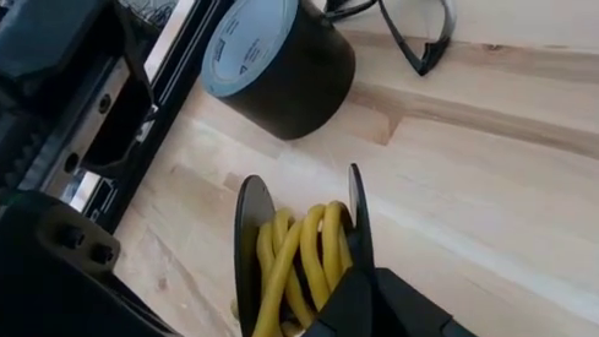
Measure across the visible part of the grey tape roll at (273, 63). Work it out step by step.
True size: about 12.6 cm
Edges: (221, 20), (342, 101)
Size in pixels = sqrt((342 - 221)^2 + (101 - 20)^2) = 146 px
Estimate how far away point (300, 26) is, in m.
0.274
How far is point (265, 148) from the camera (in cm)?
36.7
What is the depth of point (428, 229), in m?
0.243
